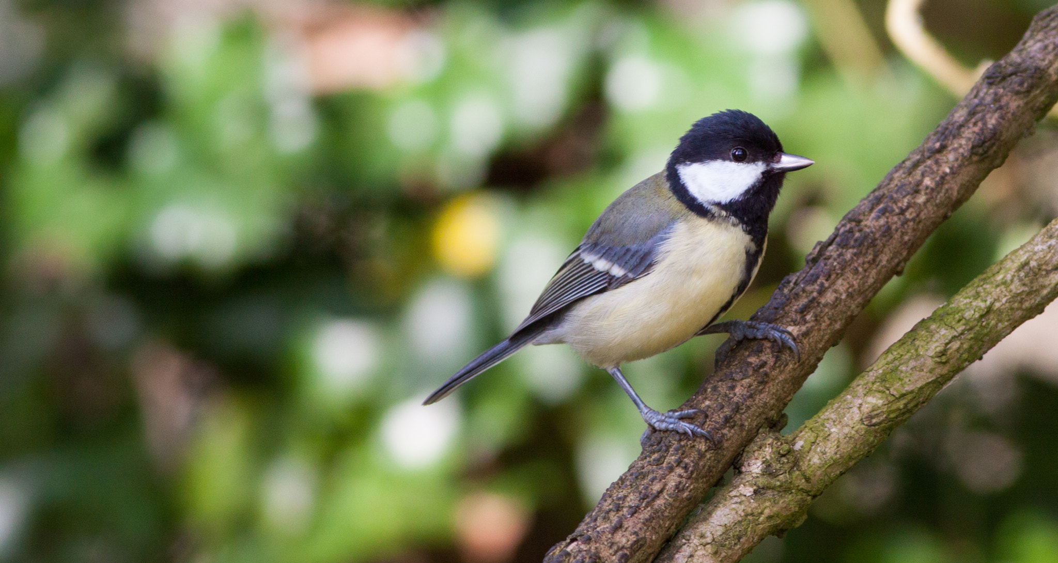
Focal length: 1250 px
Determine the length of the great tit. (in mm)
Answer:
around 126 millimeters
